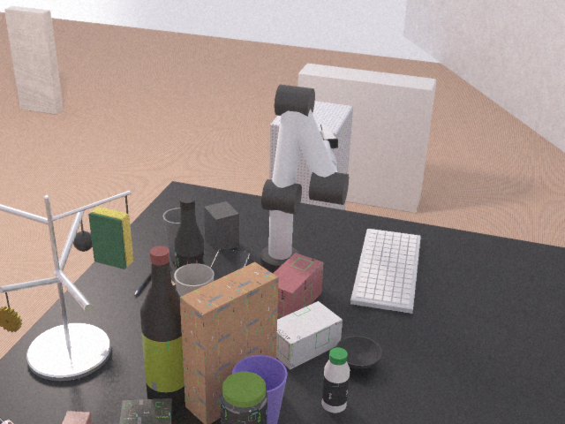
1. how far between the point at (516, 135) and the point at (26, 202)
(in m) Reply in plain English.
The estimated distance from the point at (26, 202) to the point at (516, 135) is 2.8 m.
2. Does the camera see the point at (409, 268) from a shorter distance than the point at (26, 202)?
Yes
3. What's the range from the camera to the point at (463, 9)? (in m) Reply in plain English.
In this image, the depth of the point at (463, 9) is roughly 5.1 m.
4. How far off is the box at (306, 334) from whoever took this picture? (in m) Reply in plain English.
The estimated depth of the box at (306, 334) from the camera is 1.4 m.
